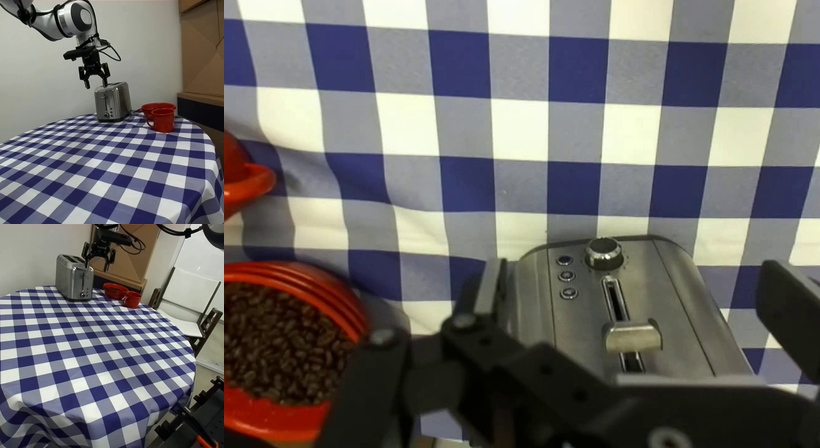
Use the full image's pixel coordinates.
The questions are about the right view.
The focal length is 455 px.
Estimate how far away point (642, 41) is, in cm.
29.9
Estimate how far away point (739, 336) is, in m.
0.399
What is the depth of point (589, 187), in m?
0.340
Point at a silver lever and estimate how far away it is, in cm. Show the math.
Pixel: (633, 337)
Edges: (605, 338), (661, 334)
Apparent size = sqrt((661 - 605)^2 + (338 - 334)^2) = 56 px
Physical size ≈ 3.0 cm
Distance = focal length * physical size / apparent size = 455 * 3.0 / 56 = 24.4 cm
